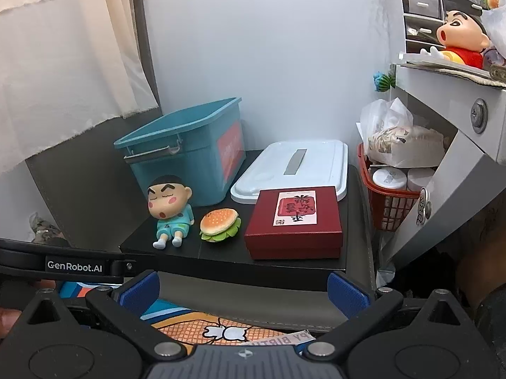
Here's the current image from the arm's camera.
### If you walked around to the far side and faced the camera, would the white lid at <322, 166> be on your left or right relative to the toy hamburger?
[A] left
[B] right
A

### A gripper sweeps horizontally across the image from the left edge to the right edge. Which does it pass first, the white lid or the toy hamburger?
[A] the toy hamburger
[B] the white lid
A

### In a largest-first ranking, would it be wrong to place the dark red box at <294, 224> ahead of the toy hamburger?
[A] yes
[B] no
B

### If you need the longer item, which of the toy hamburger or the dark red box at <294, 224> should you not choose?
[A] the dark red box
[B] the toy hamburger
B

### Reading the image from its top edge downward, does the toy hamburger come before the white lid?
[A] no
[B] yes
A

